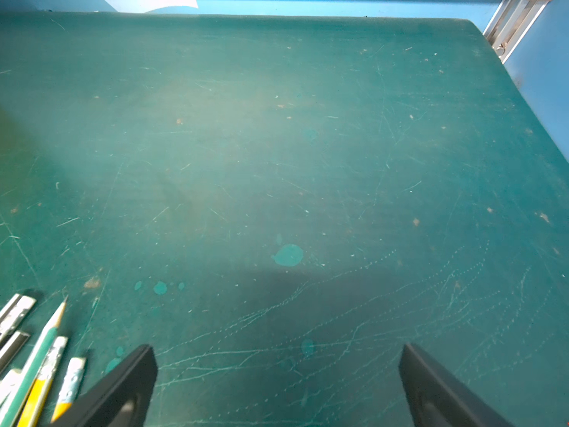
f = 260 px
> Compute the distance along the gripper's forward axis from the finger tips to the slanted yellow pencil at <42, 384>. Use mm. Roughly is fine. Number only.
23
> What planar nudge makes the fingers point straight at the slanted yellow pencil at <42, 384> (mm)? Roughly is fine. Number only. Positive means right and up.
(-127, -45)
